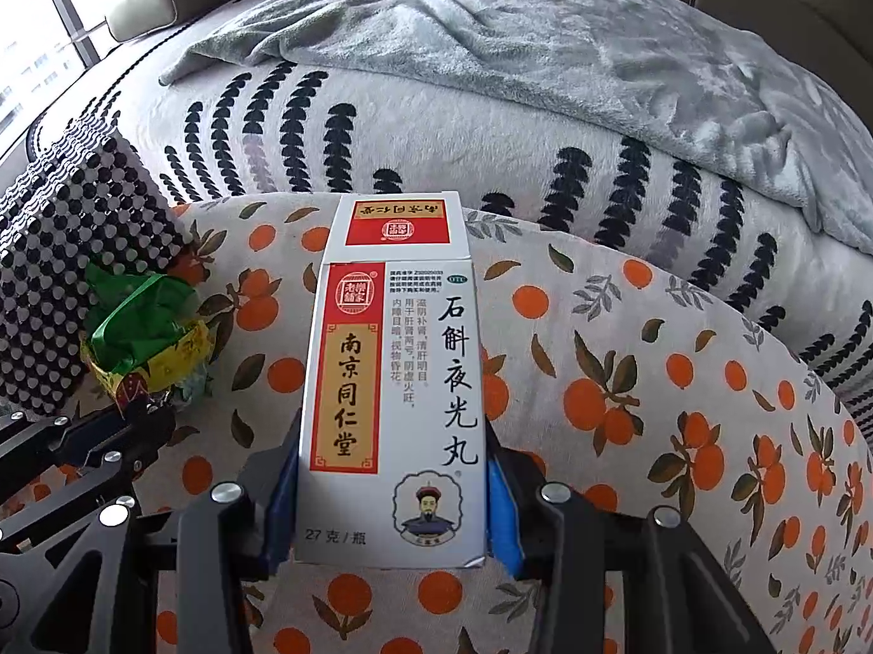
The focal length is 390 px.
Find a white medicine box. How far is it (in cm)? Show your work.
Pixel: (391, 395)
Edges: (305, 380), (482, 380)
Apparent size = 482 - 305 = 177 px
Physical size ≈ 4.7 cm
Distance = focal length · physical size / apparent size = 390 · 4.7 / 177 = 10.4 cm
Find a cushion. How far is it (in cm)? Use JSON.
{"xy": [676, 421], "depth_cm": 16.4}
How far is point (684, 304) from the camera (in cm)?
19.3
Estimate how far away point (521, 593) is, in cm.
13.8
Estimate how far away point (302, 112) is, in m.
0.31
